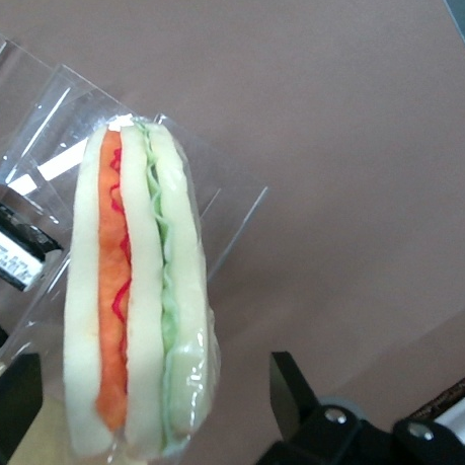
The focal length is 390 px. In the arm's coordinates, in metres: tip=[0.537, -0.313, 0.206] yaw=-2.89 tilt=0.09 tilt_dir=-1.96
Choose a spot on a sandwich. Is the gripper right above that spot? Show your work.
Sandwich: pixel (140, 340)
Spot straight below the gripper: (159, 356)
Gap right in the image ≈ -0.006 m
Gap up in the image ≈ 0.012 m
Image right, in the arm's axes = (cos(yaw), sin(yaw)) = (cos(-2.89), sin(-2.89)) = (-0.969, -0.249)
Image up, in the arm's axes = (-sin(yaw), cos(yaw)) = (0.249, -0.969)
Move = gap right × image right + gap up × image up = -0.006 × (-0.969, -0.249) + 0.012 × (0.249, -0.969) = (0.009, -0.010) m
New position = tip + move = (0.537, -0.313) + (0.009, -0.010) = (0.546, -0.323) m
Distance to move = √(0.009² + (-0.010)²) = 0.013 m
Lined up (within 0.02 m)? 0.013 < 0.02, so yes
